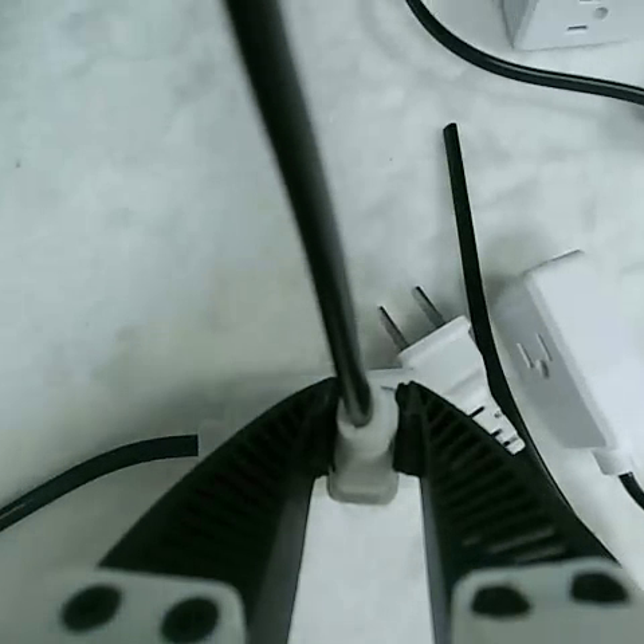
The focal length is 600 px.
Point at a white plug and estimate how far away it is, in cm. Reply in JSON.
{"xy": [584, 372], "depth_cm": 14.6}
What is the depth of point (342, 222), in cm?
18.1
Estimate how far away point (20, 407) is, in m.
0.16
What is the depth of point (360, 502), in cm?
13.2
